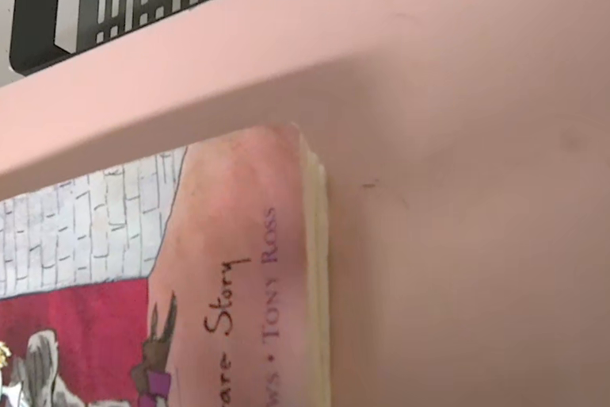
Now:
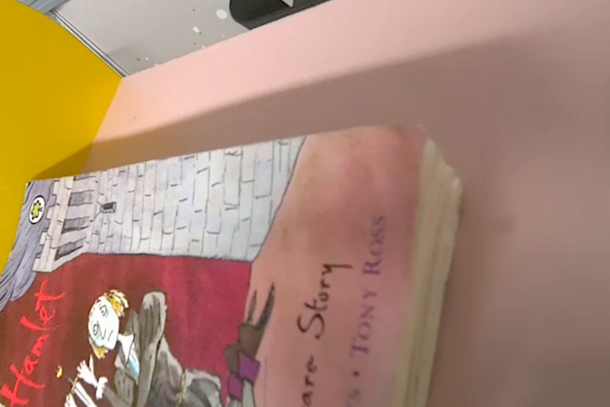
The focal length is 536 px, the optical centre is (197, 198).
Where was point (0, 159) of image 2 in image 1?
out of view
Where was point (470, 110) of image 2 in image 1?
[129, 149]
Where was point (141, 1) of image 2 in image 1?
out of view
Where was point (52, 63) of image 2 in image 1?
out of view
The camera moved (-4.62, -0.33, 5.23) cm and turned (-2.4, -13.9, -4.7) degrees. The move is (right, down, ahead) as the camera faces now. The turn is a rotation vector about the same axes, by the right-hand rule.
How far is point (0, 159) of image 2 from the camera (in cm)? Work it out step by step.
Same point in image 1: out of view, so can't triangulate
Estimated depth ≈ 25.2 cm
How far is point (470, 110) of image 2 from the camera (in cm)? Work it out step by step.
Same point in image 1: (129, 149)
Lens distortion: small
With the camera's turn undone = (129, 149) rotated by (2.4, 13.9, 4.7) degrees = (265, 126)
Parallax in x = 265 - 470 = -205 px
Pixels from centre = 265 - 197 = 68 px
Depth = (focal length · move right - pixels from centre · move ahead) / parallax = (536 · (-4.62) - 68 · 5.23) / (-205) = (-2476.32 - 355.64) / (-205) = -2831.96 / (-205) = 13.8 cm
